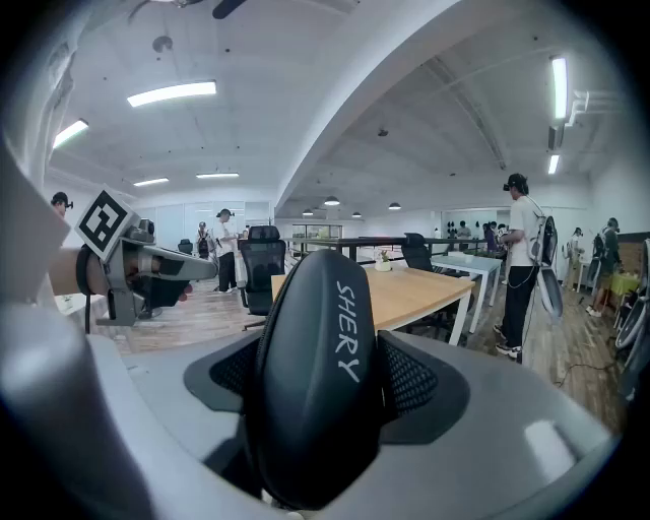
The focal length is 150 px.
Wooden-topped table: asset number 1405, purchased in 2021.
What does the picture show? A fisheye view of a bright, open office-like room with tables, black chairs and several people wearing headgear, with a black object marked SHERY close to the camera.
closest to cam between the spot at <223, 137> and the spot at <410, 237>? In this photo, of the spot at <223, 137> and the spot at <410, 237>, the one closer to the camera is the spot at <410, 237>.
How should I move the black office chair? Hold the backrest and roll it gently.
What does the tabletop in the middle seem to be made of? It seems to be made of light-coloured wood or a wood-look laminate.
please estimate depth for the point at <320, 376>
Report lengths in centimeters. The camera sees the point at <320, 376> at a depth of 6 centimeters.
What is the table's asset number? The table's asset number is 1405.
